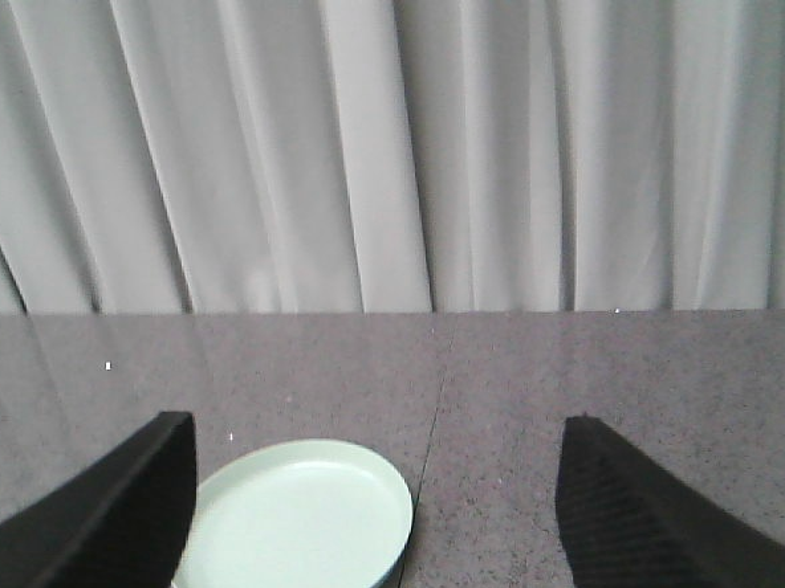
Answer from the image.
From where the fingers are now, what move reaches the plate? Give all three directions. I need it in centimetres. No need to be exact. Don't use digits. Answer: Left six centimetres / down twenty-eight centimetres / forward thirty-two centimetres.
